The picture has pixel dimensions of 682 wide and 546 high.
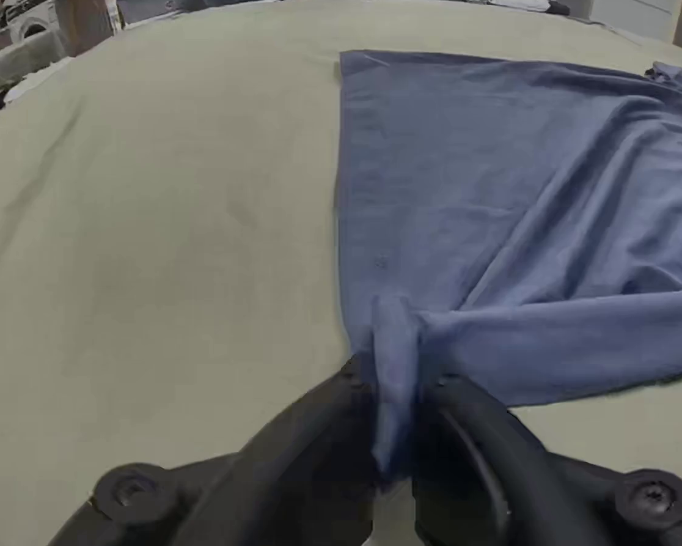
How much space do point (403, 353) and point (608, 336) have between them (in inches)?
3.40

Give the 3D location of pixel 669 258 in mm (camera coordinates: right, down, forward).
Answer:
(179, 2, 134)

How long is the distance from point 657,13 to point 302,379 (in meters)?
3.767

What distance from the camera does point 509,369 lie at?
0.117 meters

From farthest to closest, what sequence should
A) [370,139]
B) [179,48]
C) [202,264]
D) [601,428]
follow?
[179,48]
[370,139]
[202,264]
[601,428]

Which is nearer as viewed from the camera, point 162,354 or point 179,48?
point 162,354

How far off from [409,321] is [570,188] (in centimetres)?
14.0

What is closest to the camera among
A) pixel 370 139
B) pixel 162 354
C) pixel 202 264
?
pixel 162 354

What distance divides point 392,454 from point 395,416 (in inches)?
0.47

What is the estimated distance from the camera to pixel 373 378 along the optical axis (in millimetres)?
99

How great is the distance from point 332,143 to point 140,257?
150 mm

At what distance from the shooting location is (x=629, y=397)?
105 millimetres

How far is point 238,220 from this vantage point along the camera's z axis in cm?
19.6

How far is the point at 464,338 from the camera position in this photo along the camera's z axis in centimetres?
12.1

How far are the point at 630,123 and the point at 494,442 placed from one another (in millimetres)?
339

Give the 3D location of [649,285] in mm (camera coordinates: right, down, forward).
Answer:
(151, 14, 127)

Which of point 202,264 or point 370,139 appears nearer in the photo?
point 202,264

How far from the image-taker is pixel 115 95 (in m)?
0.371

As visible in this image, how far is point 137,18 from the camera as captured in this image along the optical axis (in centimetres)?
111.5

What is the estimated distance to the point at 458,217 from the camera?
17.7 centimetres

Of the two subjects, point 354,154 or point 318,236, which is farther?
point 354,154

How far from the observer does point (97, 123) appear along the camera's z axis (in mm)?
314

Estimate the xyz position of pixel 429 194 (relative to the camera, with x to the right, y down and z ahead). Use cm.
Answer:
(5.2, -4.6, 19.4)
